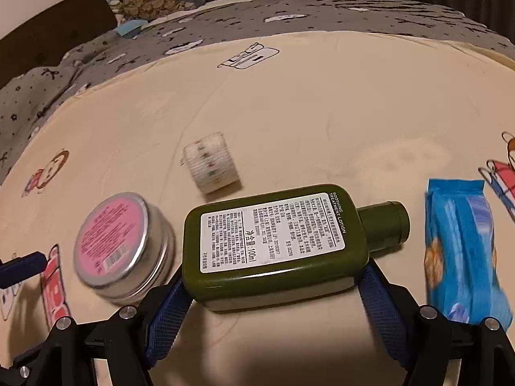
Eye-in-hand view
1. Does a 9 cm opening suffice to grasp the green lotion bottle @ (302,242) across its width?
Yep.
2. How far is the green lotion bottle @ (302,242) from where the picture was taken (cm)? Just the number.
9.9
3. How far into the scene is the blue snack wrapper @ (465,289), counting from the camera (cm)? Just the number.
7.9
